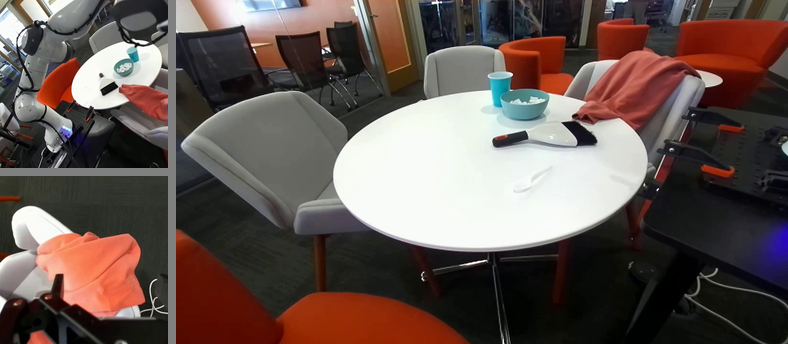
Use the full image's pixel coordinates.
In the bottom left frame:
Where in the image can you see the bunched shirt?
[94,262]

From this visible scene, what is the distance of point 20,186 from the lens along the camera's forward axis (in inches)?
59.09

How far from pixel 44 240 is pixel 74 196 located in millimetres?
1010

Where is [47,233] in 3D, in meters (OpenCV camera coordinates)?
(-0.109, -0.081, 0.508)

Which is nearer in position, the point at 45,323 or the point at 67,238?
the point at 45,323

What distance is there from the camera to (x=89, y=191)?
1398 mm

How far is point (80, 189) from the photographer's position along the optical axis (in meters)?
1.410

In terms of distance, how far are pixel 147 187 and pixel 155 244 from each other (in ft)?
1.427

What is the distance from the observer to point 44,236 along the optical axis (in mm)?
518

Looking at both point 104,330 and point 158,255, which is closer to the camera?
point 104,330

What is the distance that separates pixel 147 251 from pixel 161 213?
30.1 cm

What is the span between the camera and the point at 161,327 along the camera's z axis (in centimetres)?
9.0

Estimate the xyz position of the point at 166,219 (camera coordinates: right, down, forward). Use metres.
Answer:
(0.611, -0.303, 1.306)

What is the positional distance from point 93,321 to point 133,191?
142.5cm

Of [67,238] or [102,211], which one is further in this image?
[102,211]

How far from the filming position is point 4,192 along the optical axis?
1.529m

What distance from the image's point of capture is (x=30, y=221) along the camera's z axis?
1.736 ft

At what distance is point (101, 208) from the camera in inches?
54.41
